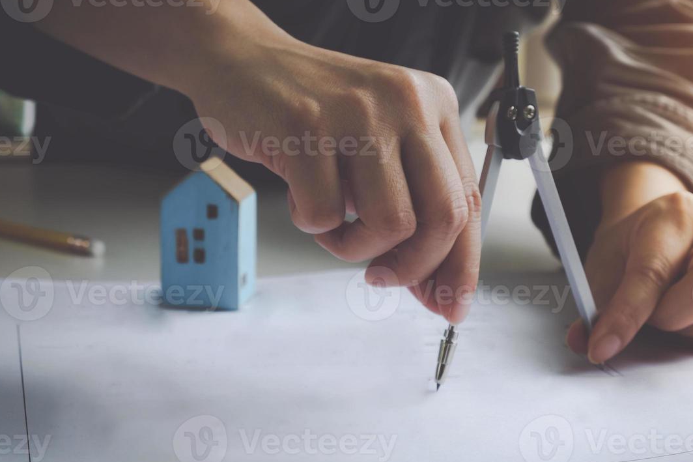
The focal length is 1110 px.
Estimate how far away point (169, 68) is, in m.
0.375
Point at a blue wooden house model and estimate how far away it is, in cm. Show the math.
Position in the image: (210, 240)
Opposite edges: (204, 307), (213, 158)
Size in pixels = sqrt((213 - 204)**2 + (307 - 158)**2) = 149 px
Real size ~ 5.7 cm
Distance = focal length * real size / size in pixels = 1110 * 5.7 / 149 = 42.5 cm
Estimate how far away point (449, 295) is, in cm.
34.8
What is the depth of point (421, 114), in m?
0.330
